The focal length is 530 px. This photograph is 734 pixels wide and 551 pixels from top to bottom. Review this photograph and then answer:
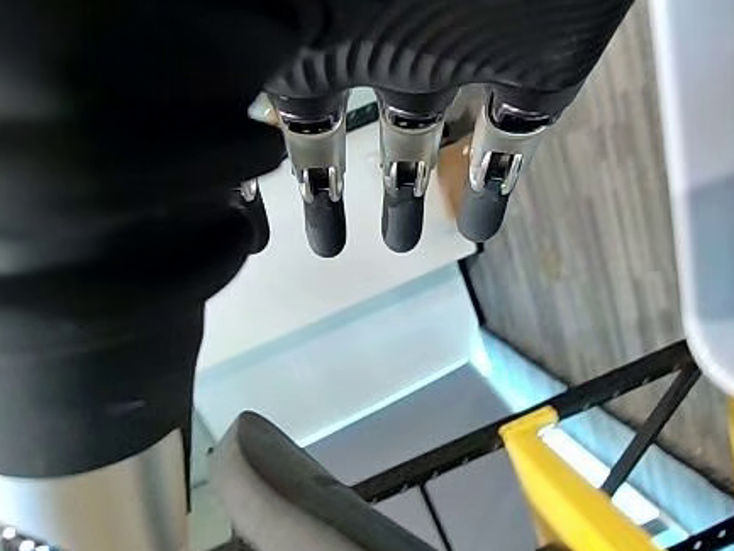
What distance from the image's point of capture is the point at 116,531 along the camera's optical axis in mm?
69

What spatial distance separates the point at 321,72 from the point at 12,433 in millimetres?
63

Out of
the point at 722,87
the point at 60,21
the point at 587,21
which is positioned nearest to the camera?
the point at 60,21

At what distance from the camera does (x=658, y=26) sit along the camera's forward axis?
0.360 m

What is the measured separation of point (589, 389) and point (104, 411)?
3.049ft

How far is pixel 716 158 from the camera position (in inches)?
15.47

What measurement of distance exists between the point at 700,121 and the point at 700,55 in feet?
0.143

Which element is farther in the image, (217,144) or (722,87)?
(722,87)

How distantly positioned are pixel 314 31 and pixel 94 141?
0.093 feet

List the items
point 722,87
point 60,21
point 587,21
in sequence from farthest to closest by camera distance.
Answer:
point 722,87 → point 587,21 → point 60,21

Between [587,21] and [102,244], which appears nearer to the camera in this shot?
[102,244]

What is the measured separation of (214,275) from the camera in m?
0.063

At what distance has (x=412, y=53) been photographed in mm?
80

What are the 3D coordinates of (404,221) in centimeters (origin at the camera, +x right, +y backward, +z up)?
(1.4, -20.0, 2.0)

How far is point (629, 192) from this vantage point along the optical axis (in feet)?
4.390

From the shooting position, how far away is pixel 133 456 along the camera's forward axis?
2.58 inches

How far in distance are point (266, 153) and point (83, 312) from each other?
2.8 cm

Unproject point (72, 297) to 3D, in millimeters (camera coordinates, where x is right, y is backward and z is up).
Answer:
(-29, -53, -2)

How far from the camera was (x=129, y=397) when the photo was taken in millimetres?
62

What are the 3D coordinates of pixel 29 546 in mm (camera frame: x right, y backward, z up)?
(-43, -66, -35)

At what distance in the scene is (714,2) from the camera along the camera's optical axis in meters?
0.350

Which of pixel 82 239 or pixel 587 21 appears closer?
pixel 82 239
